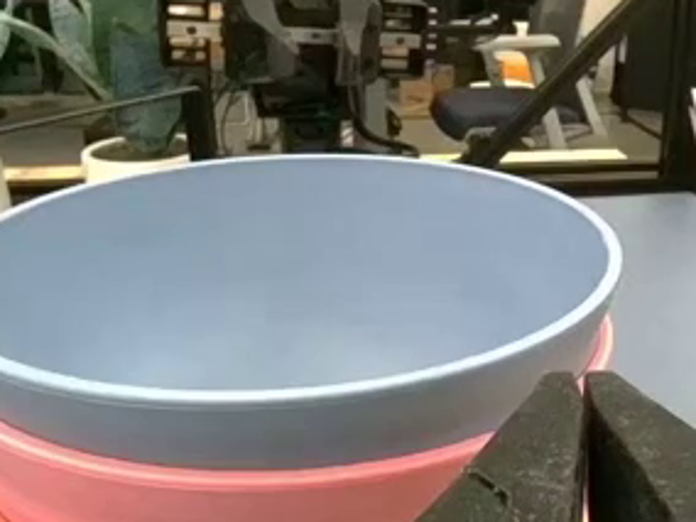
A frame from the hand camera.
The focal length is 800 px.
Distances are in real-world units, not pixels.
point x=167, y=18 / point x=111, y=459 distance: 45.8 centimeters
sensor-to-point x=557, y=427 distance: 8.2 centimeters
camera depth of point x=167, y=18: 55.3 centimeters
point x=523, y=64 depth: 241.9 centimeters
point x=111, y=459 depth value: 14.3 centimeters
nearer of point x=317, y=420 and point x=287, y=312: point x=317, y=420
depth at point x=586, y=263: 19.7 centimeters
